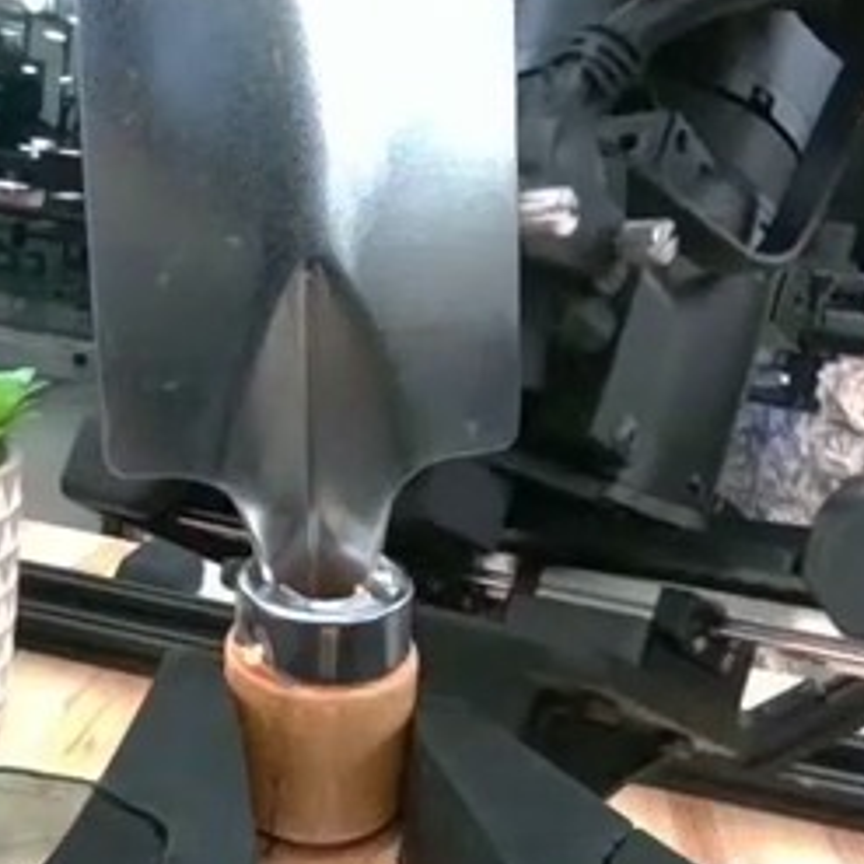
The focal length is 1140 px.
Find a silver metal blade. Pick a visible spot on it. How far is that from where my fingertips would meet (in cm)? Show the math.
Where the fingertips would meet: pixel (378, 744), depth ≈ 11.0 cm
Silver metal blade: pixel (292, 26), depth ≈ 8.5 cm
Ahead = object depth - fingertip depth = 8.5 - 11.0 = -2.5 cm
Right of the fingertips ≈ -0.9 cm
Down from the fingertips ≈ -5.8 cm
Distance = sqrt(ahead^2 + right^2 + down^2) = sqrt((-2.5)^2 + (-0.9)^2 + (-5.8)^2) = 6.4 cm
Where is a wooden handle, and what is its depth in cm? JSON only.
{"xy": [323, 732], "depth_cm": 9.2}
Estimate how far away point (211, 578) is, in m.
0.689
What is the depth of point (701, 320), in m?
0.164
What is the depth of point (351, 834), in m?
0.096
